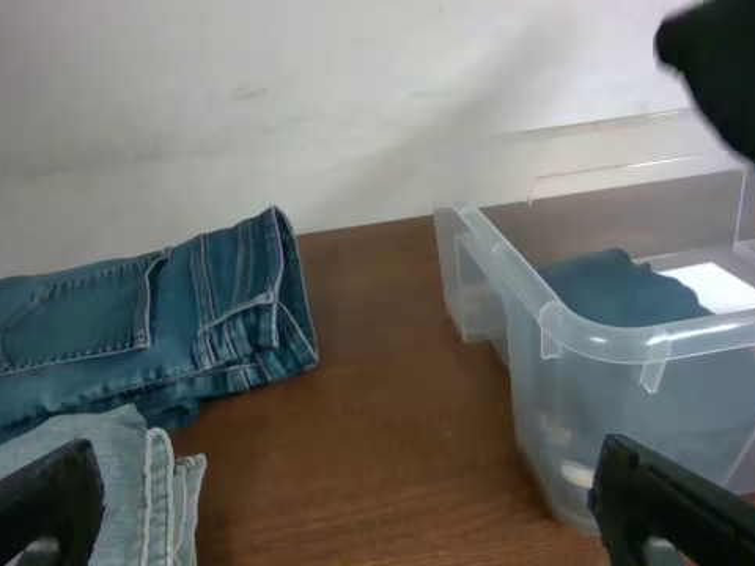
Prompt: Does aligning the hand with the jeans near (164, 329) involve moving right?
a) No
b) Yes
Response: a

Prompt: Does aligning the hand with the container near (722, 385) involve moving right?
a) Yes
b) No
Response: a

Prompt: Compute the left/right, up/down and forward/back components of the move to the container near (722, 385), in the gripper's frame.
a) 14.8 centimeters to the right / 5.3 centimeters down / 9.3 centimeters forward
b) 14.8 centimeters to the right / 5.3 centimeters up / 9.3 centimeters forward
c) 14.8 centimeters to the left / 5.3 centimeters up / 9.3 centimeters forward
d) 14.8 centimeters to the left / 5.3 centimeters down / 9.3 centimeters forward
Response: a

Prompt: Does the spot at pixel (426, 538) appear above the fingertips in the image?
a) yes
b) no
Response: b

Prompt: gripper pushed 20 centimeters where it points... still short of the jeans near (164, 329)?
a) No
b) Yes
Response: b

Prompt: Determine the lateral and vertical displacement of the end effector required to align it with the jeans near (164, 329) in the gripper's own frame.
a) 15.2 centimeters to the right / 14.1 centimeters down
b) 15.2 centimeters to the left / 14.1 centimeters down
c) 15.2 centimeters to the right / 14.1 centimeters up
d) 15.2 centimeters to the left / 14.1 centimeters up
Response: b

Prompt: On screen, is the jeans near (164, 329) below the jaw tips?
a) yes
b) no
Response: b

